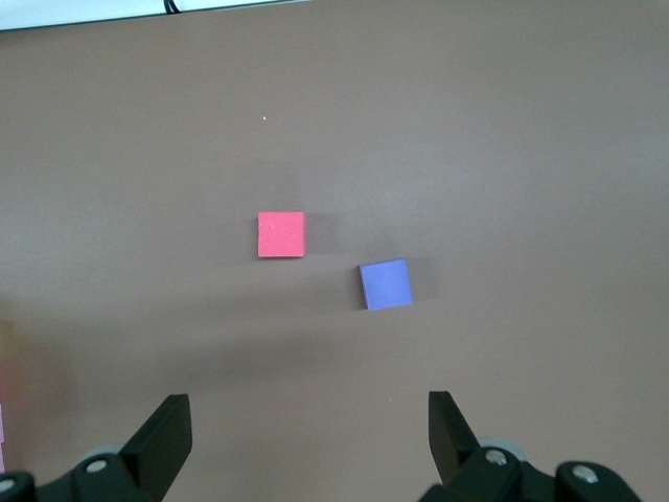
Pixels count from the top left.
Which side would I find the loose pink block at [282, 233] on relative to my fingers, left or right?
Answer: Left.
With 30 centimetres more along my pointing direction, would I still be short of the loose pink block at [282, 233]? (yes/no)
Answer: Yes.
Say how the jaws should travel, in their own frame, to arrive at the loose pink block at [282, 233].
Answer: 5.7 centimetres to the left, 4.1 centimetres up and 37.7 centimetres forward.
